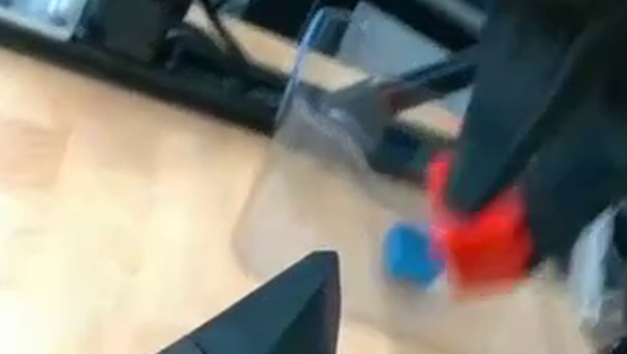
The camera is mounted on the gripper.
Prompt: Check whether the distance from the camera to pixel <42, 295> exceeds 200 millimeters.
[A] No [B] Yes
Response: B

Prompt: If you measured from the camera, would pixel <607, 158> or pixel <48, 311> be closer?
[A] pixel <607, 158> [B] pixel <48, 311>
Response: A

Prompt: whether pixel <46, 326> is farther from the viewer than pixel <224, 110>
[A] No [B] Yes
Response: A

